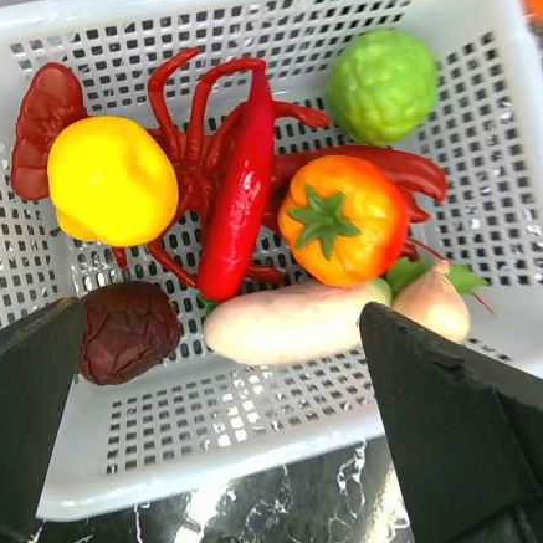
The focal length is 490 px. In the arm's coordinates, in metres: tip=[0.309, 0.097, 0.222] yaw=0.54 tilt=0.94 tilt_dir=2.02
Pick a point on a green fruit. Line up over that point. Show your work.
Green fruit: pixel (382, 80)
Going straight down, the gripper lands at: (186, 294)
Offset right in the image ≈ 0.115 m
Offset up in the image ≈ 0.136 m
Image right, in the arm's axes = (cos(yaw), sin(yaw)) = (cos(0.54), sin(0.54)) = (0.858, 0.514)
Image up, in the arm's axes = (-sin(yaw), cos(yaw)) = (-0.514, 0.858)
Move = offset right × image right + offset up × image up = 0.115 × (0.858, 0.514) + 0.136 × (-0.514, 0.858) = (0.029, 0.176) m
Goal = tip + move = (0.309, 0.097) + (0.029, 0.176) = (0.338, 0.273) m
Distance to move = √(0.029² + 0.176²) = 0.178 m
Lined up before the move (within 0.02 m)? 0.178 ≥ 0.02, so no
